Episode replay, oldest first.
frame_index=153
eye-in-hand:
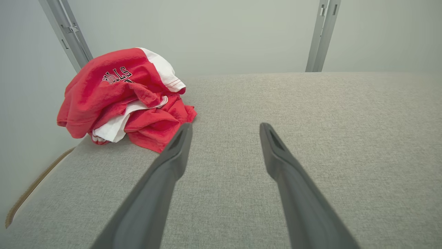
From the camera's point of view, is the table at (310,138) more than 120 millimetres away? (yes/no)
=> Yes
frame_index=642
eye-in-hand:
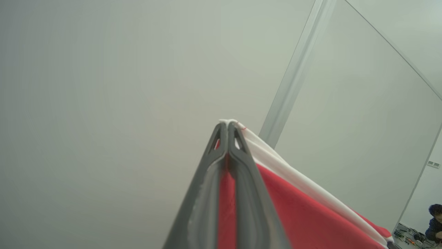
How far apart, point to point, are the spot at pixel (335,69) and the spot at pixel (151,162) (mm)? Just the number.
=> 621
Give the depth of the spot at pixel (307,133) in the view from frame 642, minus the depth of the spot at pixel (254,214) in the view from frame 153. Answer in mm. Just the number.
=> 376
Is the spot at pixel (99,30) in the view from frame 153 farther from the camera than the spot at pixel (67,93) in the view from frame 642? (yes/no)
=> Yes
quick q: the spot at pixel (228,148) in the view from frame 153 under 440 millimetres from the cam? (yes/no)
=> Yes
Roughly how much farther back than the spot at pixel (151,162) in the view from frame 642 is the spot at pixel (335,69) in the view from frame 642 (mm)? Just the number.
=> 131
